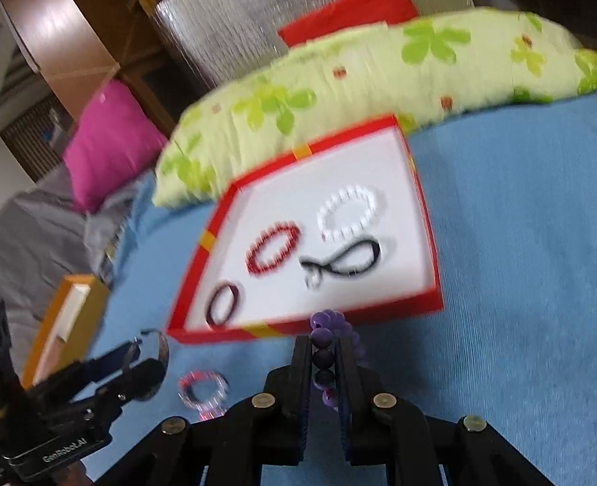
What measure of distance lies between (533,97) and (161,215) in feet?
2.360

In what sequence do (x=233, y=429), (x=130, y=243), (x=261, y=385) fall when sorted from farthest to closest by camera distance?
(x=130, y=243) → (x=261, y=385) → (x=233, y=429)

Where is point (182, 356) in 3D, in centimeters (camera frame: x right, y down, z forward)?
(-12.7, 11.9, 28.3)

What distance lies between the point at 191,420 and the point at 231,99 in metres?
0.490

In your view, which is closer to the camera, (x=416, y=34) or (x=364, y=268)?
(x=364, y=268)

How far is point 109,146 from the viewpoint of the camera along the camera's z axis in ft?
2.361

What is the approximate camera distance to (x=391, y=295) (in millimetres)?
204

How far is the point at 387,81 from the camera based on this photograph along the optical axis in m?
0.320

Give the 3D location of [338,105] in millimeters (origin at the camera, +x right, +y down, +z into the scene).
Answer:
(51, -184, 358)

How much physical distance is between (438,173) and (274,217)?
0.197 metres

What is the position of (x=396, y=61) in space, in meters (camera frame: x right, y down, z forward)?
(0.119, -0.235, 0.307)

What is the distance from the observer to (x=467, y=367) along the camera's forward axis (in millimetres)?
143

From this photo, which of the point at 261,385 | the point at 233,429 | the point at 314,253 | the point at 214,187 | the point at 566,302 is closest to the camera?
the point at 233,429

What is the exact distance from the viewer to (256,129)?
1.374ft

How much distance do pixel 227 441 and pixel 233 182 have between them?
0.426 metres

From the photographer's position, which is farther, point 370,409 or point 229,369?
point 229,369

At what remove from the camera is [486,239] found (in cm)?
19.3

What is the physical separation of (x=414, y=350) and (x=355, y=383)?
0.111 meters

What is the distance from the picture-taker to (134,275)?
517 mm

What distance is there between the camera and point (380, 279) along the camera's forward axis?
21.8 cm

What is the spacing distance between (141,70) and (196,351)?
998mm

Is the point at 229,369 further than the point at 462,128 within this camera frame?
No

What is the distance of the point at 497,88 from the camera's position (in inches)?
10.52
